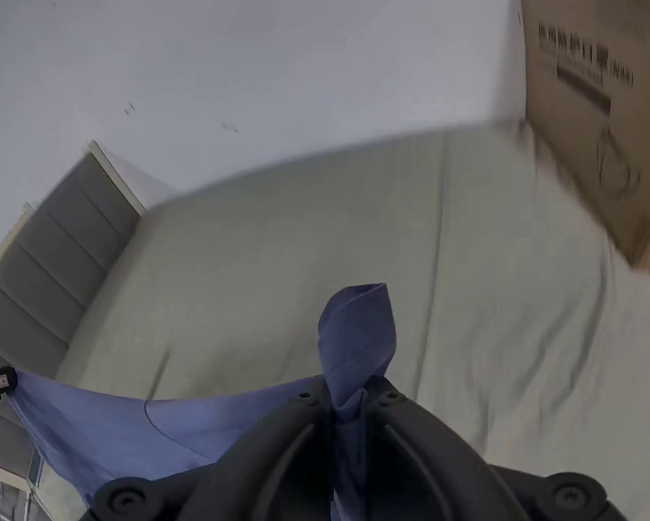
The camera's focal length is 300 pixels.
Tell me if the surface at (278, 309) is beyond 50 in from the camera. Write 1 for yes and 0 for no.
0

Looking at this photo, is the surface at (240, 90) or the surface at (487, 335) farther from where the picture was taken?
surface at (240, 90)

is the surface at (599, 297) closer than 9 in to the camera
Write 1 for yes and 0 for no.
0

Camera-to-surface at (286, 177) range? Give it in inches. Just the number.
34.4

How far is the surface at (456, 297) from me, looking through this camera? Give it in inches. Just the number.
17.6

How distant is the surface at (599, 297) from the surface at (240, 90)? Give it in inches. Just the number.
39.7

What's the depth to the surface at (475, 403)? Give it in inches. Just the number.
13.2

